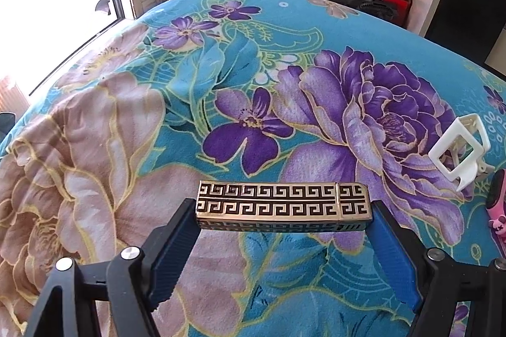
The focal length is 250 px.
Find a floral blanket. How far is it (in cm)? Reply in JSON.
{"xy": [231, 81], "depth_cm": 20.9}
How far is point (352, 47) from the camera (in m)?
0.265
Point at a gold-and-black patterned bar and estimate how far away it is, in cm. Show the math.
Location: (291, 207)
Edge pixels: (284, 183), (284, 232)
Size in the image = 232 - 183 = 49 px
Actual size ≈ 2.2 cm
Distance from the camera = focal length * actual size / size in the image = 250 * 2.2 / 49 = 11.2 cm
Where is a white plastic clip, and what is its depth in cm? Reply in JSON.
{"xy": [458, 135], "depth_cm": 15.2}
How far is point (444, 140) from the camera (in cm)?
16.7
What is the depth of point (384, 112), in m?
0.210
